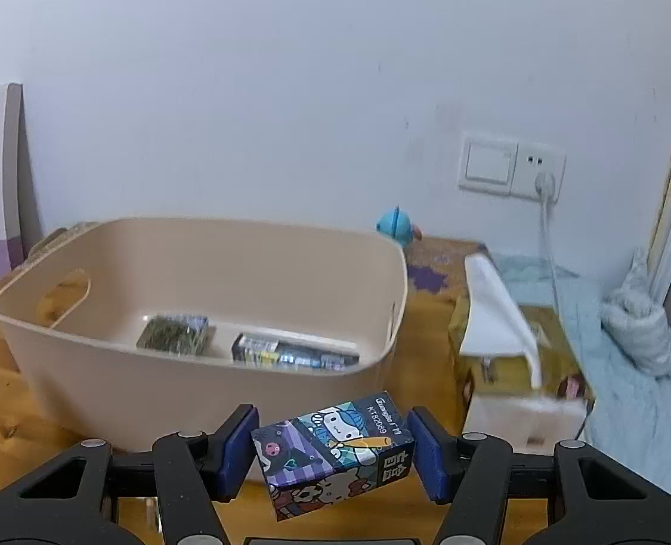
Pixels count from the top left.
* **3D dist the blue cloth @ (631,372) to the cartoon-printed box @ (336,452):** 564 millimeters
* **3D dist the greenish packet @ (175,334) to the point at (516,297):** 449 millimeters
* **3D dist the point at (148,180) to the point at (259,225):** 412 millimeters
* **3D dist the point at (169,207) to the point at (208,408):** 569 millimeters
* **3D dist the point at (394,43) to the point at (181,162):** 383 millimeters
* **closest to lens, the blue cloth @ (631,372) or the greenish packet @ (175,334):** the greenish packet
